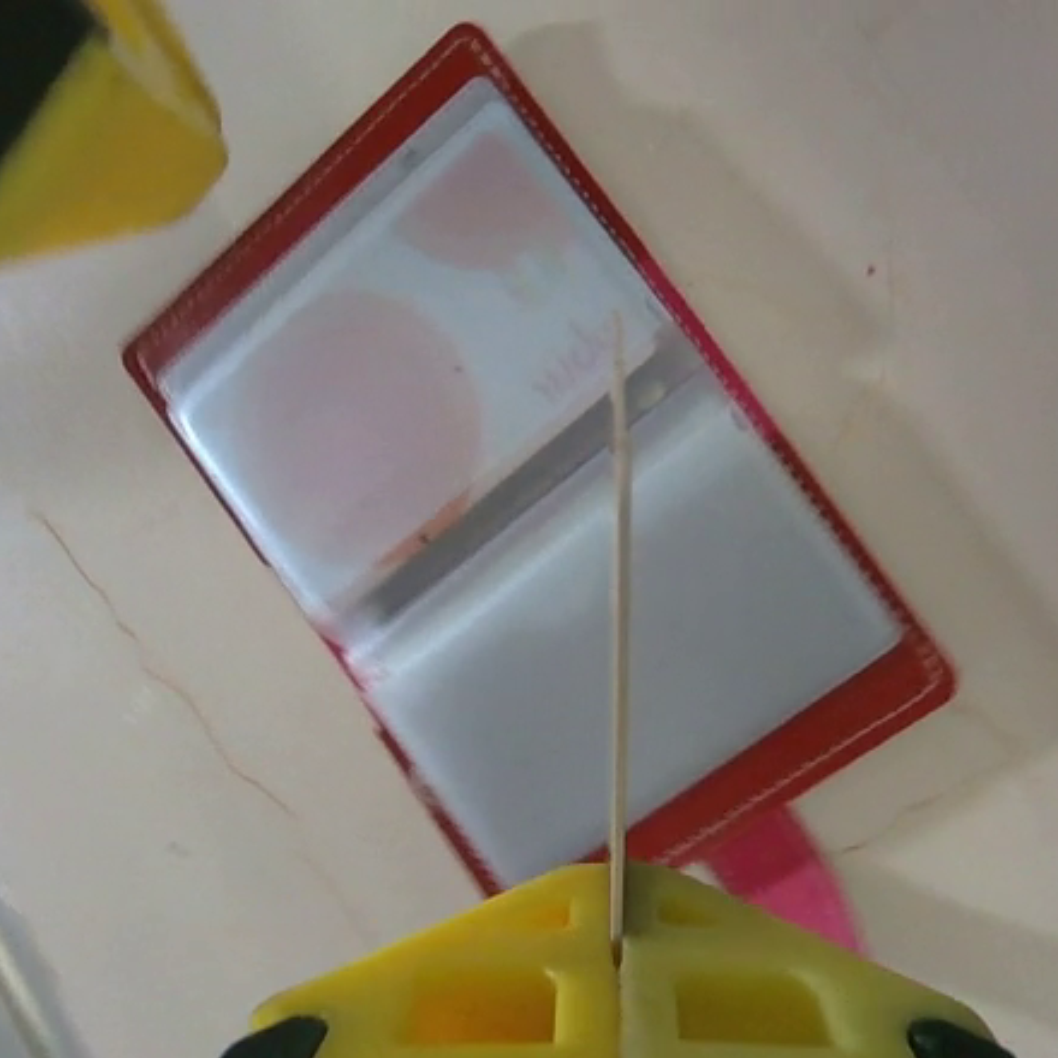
Operator: the card holder located at <381, 373>, width
Measure in cm.
Robot: 9.7 cm
Operator: I'm curious how long the card holder located at <381, 373> is. Measure in cm.
Robot: 15.4 cm
